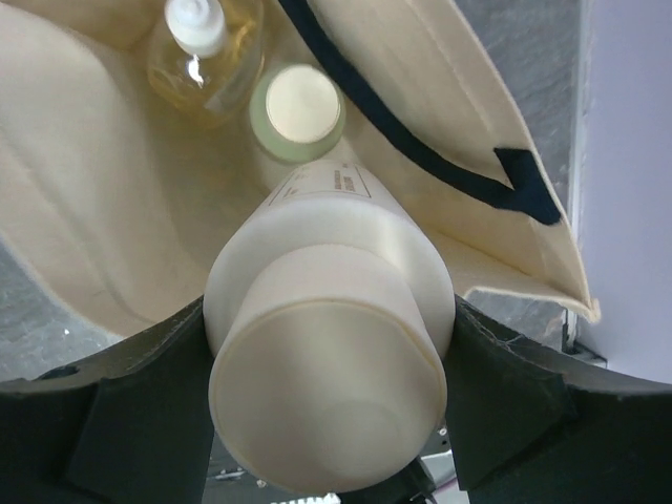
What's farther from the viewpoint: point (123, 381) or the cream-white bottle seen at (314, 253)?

cream-white bottle seen at (314, 253)

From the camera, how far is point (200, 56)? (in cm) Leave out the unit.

24.3

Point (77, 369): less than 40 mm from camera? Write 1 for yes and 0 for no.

0

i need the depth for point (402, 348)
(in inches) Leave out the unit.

3.2

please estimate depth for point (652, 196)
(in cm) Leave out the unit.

42.6

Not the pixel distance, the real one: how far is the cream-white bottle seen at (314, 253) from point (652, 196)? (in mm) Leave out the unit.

471

